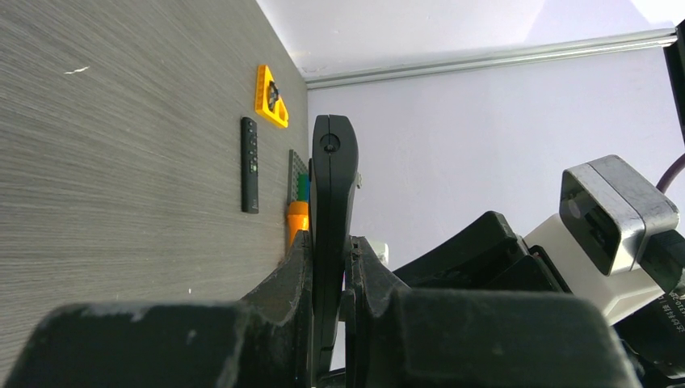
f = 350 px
please estimate depth for the black remote at x=333, y=179
Give it in inches.
Answer: 3.9
How far away from the viewer does pixel x=381, y=155 sit (inches)?
Answer: 37.6
Please tell me the depth of pixel x=631, y=238 as seen from the camera. Give it in inches.
Answer: 5.6
Let me know how far beyond pixel x=619, y=281 pixel x=75, y=77 sits along the viewing direction. Give it in inches.
Answer: 4.3
camera to pixel x=133, y=272 longer than camera to pixel x=337, y=307? Write 1 for yes and 0 for no.
Answer: 1
Along the viewing direction, how far away is pixel x=183, y=117 (inches)?
Answer: 15.9
